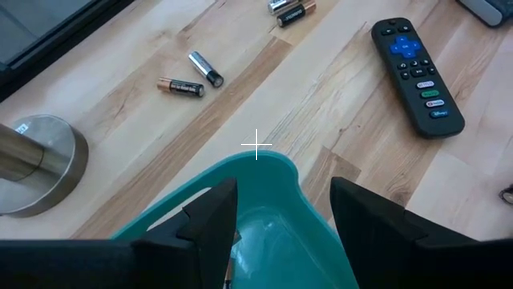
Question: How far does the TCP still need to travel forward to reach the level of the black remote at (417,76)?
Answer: 151 mm

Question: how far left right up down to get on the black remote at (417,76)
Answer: Right: 136 mm; up: 35 mm

